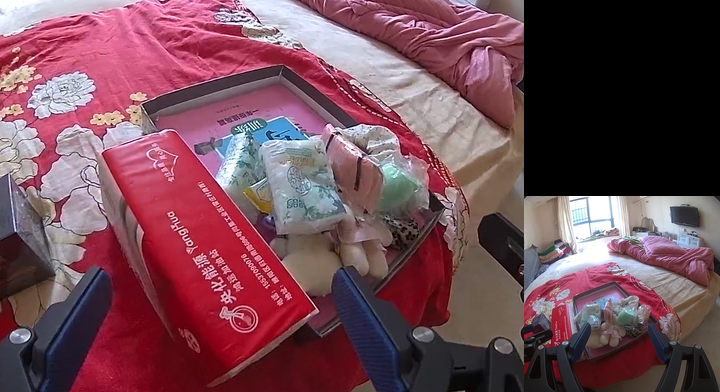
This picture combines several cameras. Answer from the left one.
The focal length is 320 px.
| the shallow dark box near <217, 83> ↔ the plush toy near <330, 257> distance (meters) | 0.26 |
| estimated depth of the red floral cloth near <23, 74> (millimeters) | 423 |
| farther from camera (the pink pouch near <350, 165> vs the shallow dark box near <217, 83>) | shallow dark box |
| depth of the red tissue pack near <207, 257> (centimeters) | 18 |
